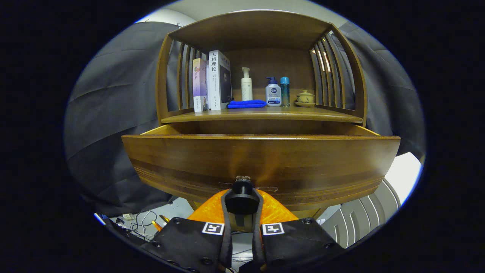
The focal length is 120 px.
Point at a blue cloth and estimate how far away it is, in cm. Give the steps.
Position in the image: (256, 103)
Edge pixels: (227, 105), (265, 103)
Size in pixels = sqrt((265 - 227)**2 + (105 - 103)**2) = 38 px
Real size ~ 13.3 cm
Distance = focal length * real size / size in pixels = 120 * 13.3 / 38 = 42.0 cm
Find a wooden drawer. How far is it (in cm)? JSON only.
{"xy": [317, 162], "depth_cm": 11.8}
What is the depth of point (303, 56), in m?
0.419
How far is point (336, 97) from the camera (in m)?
0.302
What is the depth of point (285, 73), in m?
0.482
